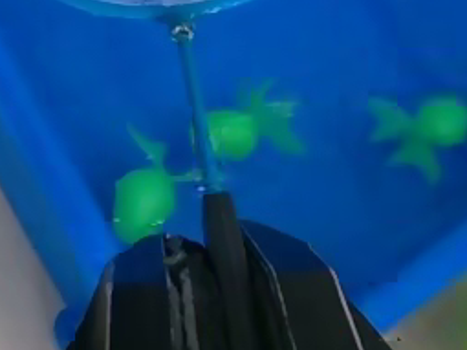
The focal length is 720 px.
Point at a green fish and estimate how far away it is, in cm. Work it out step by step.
Location: (442, 125)
Edge pixels: (372, 140), (466, 140)
Size in the image = 466 − 372 = 94 px
Physical size ≈ 3.4 cm
Depth = focal length × physical size ÷ size in the image = 720 × 3.4 ÷ 94 = 26.0 cm
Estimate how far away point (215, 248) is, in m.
0.083
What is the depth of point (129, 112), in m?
0.234
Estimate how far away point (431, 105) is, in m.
0.253
